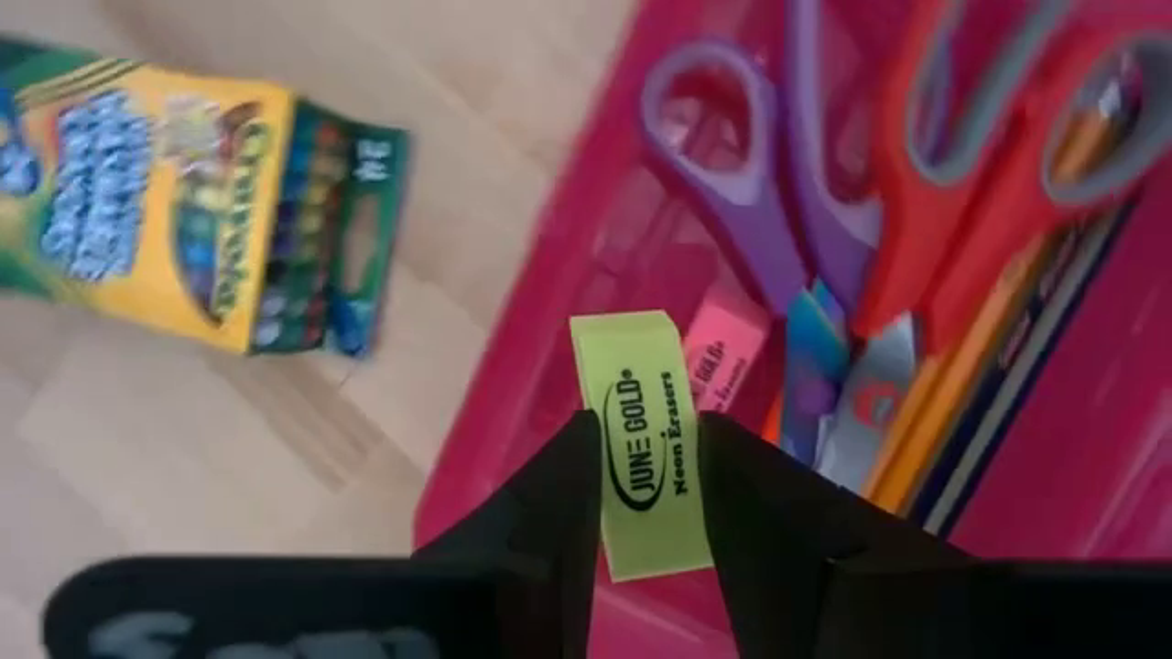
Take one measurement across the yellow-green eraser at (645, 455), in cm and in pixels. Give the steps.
Real span ≈ 4.6 cm
Edges: (625, 314), (663, 575)
Span in pixels = sqrt((663 - 625)^2 + (575 - 314)^2) = 264 px
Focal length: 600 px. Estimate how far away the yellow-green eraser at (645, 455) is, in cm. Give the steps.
Distance from the camera = focal length * real span / span in pixels = 600 * 4.6 / 264 = 10.5 cm
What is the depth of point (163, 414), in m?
0.20
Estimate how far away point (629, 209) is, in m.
0.17
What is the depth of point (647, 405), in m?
0.10
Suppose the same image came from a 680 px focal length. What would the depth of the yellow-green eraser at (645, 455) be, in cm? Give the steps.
Distance from the camera = focal length * real span / span in pixels = 680 * 4.6 / 264 = 11.8 cm
